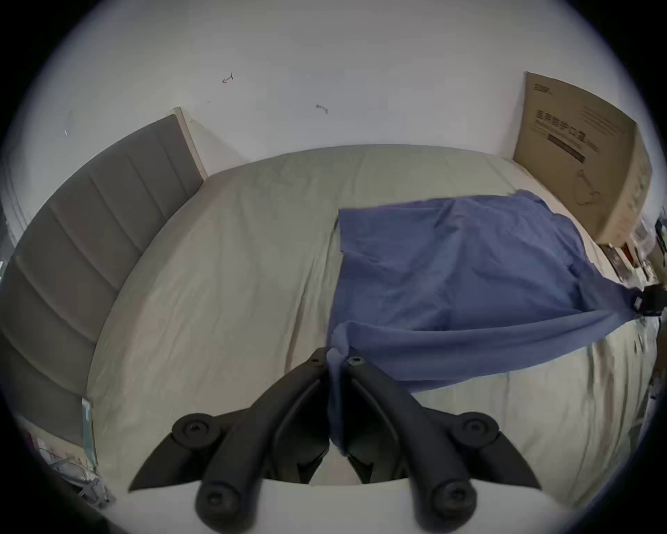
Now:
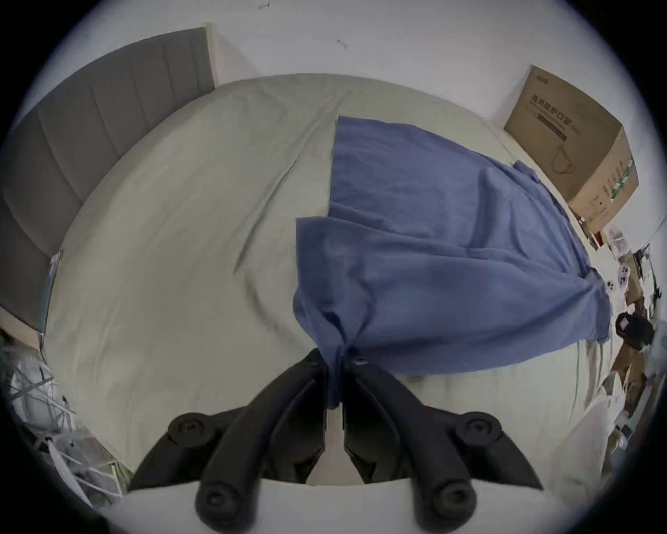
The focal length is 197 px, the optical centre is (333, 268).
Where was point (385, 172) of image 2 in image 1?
hidden
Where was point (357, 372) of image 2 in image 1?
on the gripper
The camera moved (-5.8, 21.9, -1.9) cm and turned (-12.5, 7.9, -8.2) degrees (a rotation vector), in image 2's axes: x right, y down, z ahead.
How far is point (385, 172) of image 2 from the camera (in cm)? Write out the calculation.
Match in image 1: hidden, so can't triangulate
Estimated depth ~ 20.8 cm
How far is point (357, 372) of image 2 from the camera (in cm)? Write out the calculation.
Match in image 1: it moves with the camera, so can't triangulate
Estimated depth ~ 8.0 cm
